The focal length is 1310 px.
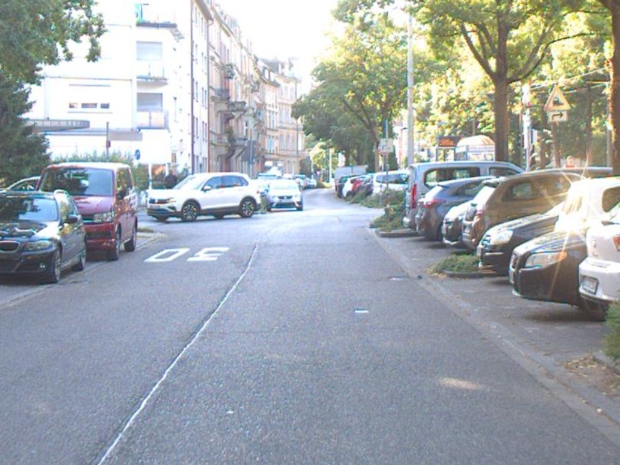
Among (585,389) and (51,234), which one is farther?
(51,234)

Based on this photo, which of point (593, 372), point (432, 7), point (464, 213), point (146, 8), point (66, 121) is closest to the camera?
point (593, 372)

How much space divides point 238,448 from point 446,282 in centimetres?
1316

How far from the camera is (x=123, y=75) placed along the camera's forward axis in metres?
74.2

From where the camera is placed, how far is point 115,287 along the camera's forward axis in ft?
67.4

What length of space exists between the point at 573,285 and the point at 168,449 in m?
7.66

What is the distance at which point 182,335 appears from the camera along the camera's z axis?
1318cm

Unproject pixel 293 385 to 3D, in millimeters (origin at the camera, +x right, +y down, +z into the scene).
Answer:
(-117, 1060, 9578)

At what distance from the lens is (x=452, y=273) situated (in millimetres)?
21529

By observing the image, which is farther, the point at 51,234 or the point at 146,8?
the point at 146,8

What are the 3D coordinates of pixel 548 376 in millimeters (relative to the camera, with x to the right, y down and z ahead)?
(1816, 1044, 9974)

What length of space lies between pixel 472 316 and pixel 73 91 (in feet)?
197

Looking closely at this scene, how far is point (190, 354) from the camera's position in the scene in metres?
11.5

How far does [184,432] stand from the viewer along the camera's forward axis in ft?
25.8

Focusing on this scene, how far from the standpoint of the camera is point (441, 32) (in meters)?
37.3

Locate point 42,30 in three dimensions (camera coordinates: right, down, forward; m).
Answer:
(-6.76, -4.86, 33.01)

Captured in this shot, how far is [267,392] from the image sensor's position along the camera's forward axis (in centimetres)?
936

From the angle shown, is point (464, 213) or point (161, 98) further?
point (161, 98)

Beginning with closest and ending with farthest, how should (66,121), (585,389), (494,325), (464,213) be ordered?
1. (585,389)
2. (494,325)
3. (464,213)
4. (66,121)

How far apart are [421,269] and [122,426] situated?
15800mm

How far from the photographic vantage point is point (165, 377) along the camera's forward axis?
1001 cm

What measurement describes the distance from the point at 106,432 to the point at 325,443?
1.36 meters

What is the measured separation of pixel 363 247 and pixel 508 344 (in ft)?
58.0
